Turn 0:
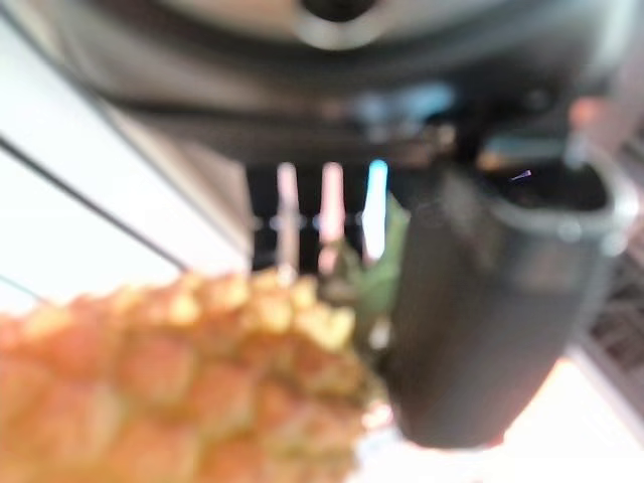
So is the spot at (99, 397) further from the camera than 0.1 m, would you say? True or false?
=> false
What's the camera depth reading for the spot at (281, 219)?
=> 0.131 m
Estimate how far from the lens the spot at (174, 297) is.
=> 0.084 m
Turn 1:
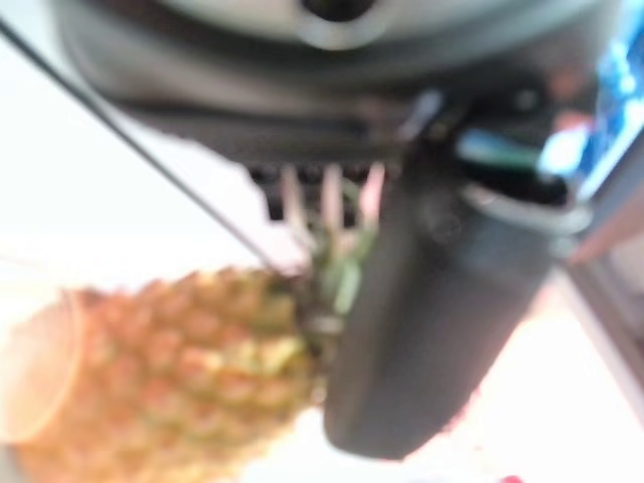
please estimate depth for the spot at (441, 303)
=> 0.062 m
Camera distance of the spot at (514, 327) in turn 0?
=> 0.056 m
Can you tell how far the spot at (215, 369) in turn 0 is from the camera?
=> 0.075 m
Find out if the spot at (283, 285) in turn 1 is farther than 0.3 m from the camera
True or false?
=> false
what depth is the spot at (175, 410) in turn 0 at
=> 0.067 m
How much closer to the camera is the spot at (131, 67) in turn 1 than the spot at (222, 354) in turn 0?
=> 0.032 m
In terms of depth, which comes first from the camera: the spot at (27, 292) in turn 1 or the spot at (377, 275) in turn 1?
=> the spot at (377, 275) in turn 1
